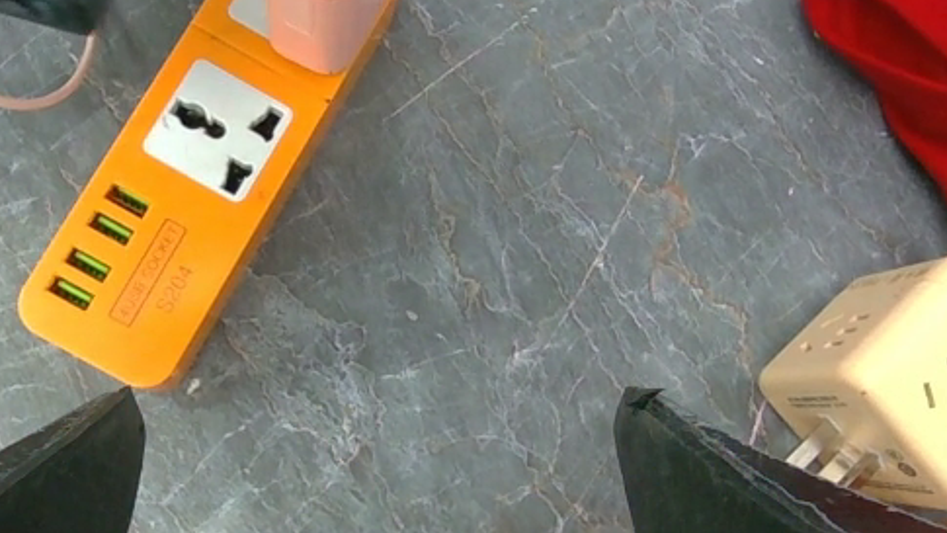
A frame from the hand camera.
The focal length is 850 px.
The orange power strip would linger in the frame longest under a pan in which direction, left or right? Left
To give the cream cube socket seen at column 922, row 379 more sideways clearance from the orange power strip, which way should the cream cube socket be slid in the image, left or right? Right
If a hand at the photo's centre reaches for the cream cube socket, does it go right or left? Right
